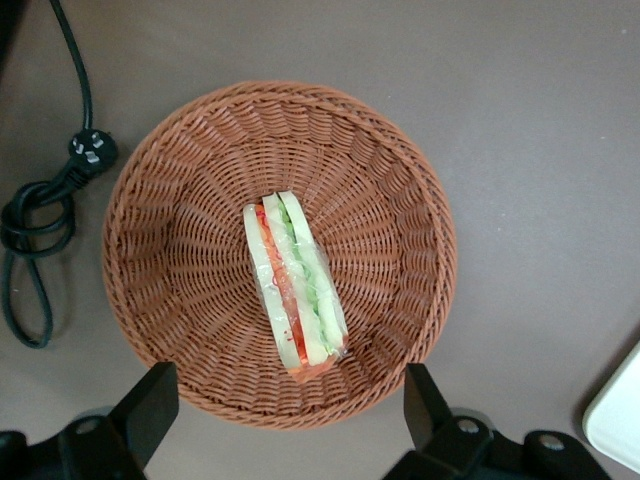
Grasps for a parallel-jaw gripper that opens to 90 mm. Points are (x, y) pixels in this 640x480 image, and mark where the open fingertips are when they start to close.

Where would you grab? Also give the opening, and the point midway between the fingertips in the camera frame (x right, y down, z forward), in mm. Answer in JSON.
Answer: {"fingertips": [[258, 345], [354, 289]], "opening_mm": 81, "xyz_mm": [-12, 52, 276]}

